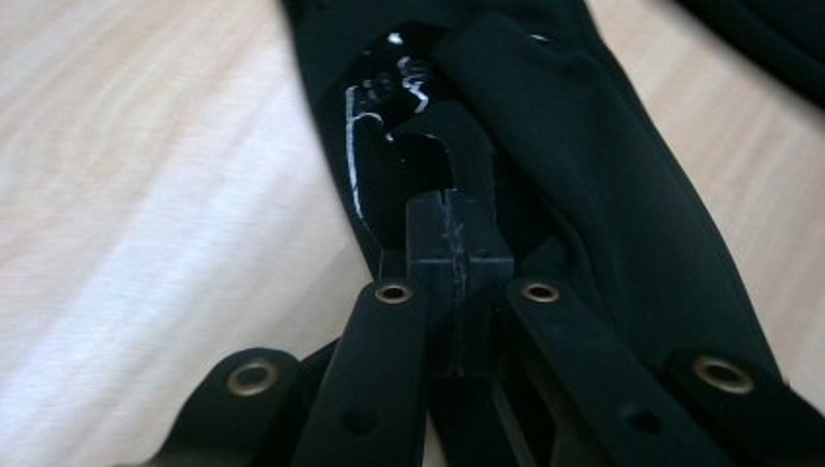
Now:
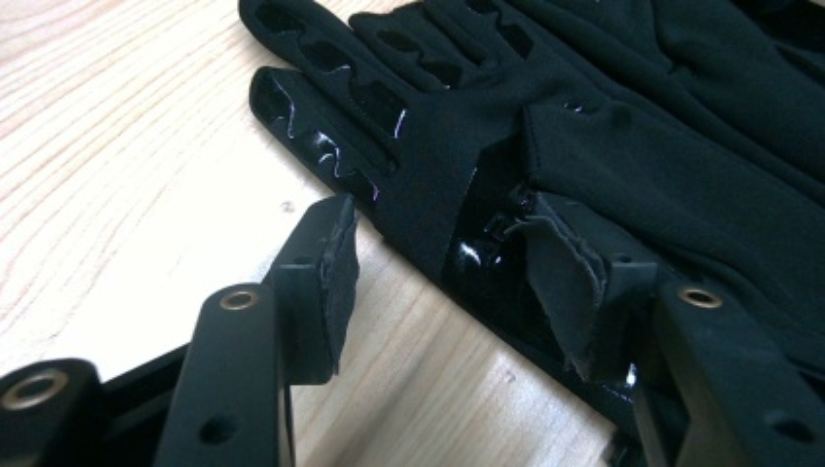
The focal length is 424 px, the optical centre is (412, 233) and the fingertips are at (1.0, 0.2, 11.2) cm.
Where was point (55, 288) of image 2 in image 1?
[132, 152]
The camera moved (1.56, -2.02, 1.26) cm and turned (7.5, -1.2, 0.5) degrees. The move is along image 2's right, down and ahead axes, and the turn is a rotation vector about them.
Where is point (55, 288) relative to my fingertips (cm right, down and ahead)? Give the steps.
In image 1: (132, 152)
Lens distortion: small
Without the rotation = (132, 152) rotated by (-7.5, 1.2, -0.5) degrees = (148, 211)
Disparity in x = 148 - 55 = 93 px
Pixels from centre = 148 - 412 = -264 px
Depth = (focal length * move right - pixels from centre * move ahead) / disparity = (424 * 1.56 - (-264) * 1.26) / 93 = (661.44 - (-332.64)) / 93 = 994.08 / 93 = 10.7 cm
Right of the camera = (x - centre x) * depth / focal length = (55 - 412) * 10.7 / 424 = -9.0 cm
Down from the camera = (y - centre y) * depth / focal length = (288 - 233) * 10.7 / 424 = 1.4 cm
From the fingertips = (right, down, depth) - fingertips = (-9.0, 1.4, 10.7) - (1.0, 0.2, 11.2) = (-10.0, 1.2, -0.5) cm
Between the fingers? no
